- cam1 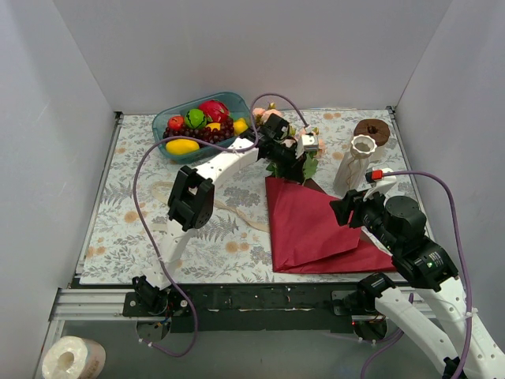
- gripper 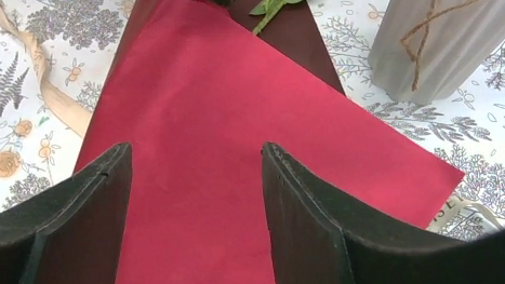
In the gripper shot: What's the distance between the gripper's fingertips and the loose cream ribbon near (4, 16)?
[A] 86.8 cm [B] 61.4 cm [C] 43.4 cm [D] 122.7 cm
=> C
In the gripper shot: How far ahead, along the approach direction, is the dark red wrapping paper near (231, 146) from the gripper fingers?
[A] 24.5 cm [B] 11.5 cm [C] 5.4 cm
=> B
